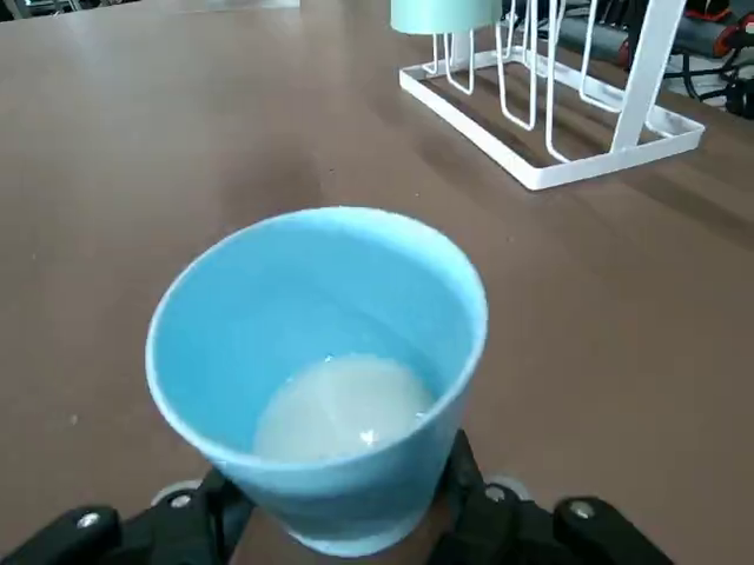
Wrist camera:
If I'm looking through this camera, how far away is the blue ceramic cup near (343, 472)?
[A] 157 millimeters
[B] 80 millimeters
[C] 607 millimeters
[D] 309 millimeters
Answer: B
